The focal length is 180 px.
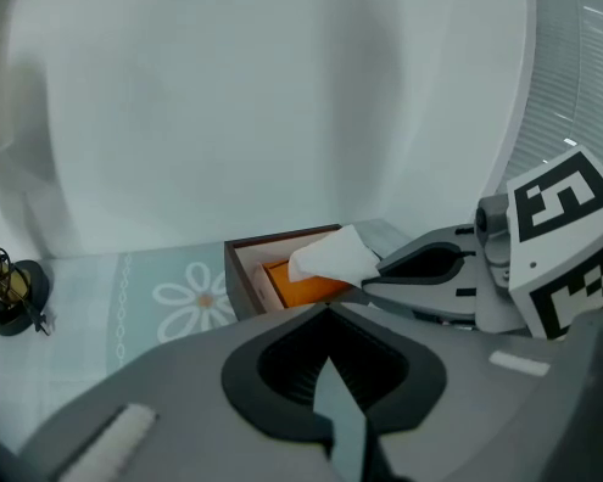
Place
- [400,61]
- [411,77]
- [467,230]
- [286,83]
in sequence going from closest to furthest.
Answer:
[467,230], [286,83], [400,61], [411,77]

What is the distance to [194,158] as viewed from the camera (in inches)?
9.95

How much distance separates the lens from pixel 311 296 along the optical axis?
19.6 centimetres

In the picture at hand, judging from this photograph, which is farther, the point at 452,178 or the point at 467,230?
the point at 452,178

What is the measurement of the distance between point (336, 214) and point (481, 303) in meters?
0.442

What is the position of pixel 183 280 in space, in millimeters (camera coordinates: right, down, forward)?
(-178, 62, 261)

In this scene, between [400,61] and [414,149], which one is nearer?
[400,61]

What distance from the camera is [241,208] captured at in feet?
1.133

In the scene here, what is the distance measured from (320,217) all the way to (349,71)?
1.138 ft

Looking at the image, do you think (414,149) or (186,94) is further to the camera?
(414,149)

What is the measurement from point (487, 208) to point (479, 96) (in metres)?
0.590

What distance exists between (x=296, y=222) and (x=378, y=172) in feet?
0.964

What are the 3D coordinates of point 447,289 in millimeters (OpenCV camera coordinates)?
(100, 37, 104)

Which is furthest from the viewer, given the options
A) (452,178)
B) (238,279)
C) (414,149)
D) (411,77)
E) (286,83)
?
(414,149)

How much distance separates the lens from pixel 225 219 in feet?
1.116

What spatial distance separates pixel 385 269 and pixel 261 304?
0.120 m

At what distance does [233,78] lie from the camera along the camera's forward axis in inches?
8.08

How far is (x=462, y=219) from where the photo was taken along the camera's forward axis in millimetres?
423

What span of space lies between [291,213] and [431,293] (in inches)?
13.42

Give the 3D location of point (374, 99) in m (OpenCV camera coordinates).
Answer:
(0.165, -0.337, 0.335)

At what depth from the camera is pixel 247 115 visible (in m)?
0.250

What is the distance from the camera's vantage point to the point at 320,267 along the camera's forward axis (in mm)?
186

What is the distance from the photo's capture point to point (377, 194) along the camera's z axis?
55.0 centimetres
